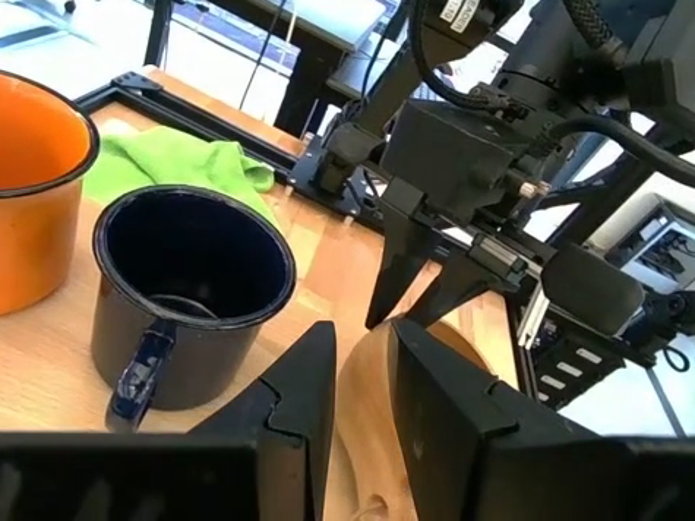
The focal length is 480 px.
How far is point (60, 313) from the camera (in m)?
0.283
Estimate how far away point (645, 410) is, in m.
2.444
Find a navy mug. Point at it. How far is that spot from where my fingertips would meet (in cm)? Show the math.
Where the fingertips would meet: at (362, 346), depth ~ 11.0 cm
Navy mug: at (195, 262), depth ~ 30.5 cm
Ahead = object depth - fingertip depth = 30.5 - 11.0 = 19.5 cm
Right of the fingertips ~ -9.0 cm
Down from the fingertips ~ -1.9 cm
Distance = sqrt(ahead**2 + right**2 + down**2) = sqrt(19.5**2 + (-9.0)**2 + (-1.9)**2) = 21.6 cm
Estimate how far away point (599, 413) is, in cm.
225.1
